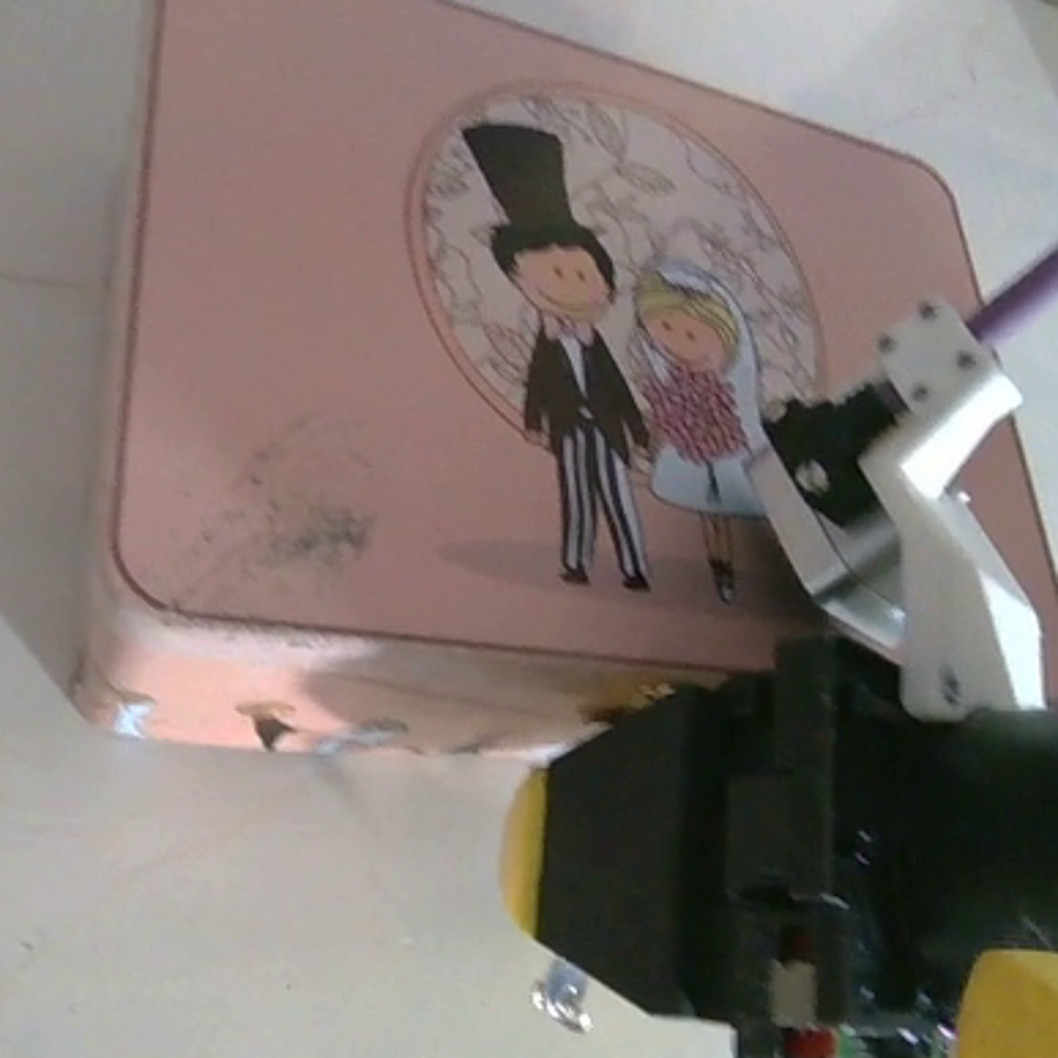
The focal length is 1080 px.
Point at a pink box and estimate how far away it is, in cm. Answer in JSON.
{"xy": [408, 468], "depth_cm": 21.9}
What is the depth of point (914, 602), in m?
0.185
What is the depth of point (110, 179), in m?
0.315
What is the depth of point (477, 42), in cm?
27.0
